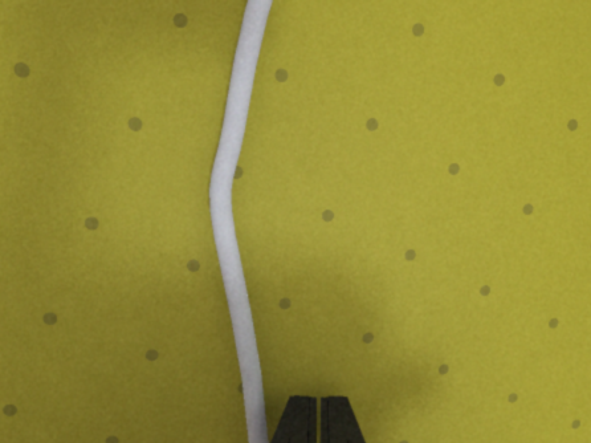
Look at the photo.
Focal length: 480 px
Query: The surface at [514, 161], relative to the gripper: left side or right side? Use a full sentence.
Result: The surface at [514, 161] is positioned to the gripper's right.
Query: To get the tool pointing straight at the surface at [420, 89], which way do I go and by how much? Use a full sentence.
Result: Pointing the fingers straight at the surface at [420, 89] calls for a shift of 0.021 metres right and 0.067 metres up.
Query: I need to know whether the surface at [566, 51] is less than 0.24 metres from the hand's fingertips.
Result: Yes
Query: tcp to the surface at [420, 89] along the approach axis, how far
Use a full sentence.
Result: The approach depth from the fingertips to the surface at [420, 89] is about 0.023 metres.
Query: The surface at [514, 161]: how far in front of the fingers, along the direction the hand points? Use a full sentence.
Result: The surface at [514, 161] lies ahead of the gripper tips, along the gripper axis, by 0.024 metres.
Query: To aim straight at the surface at [514, 161], how far up or down in the gripper's own frame should the gripper travel? Use a full sentence.
Result: From the hand camera's perspective, the surface at [514, 161] is offset from the gripper centerline by 0.052 metres up.
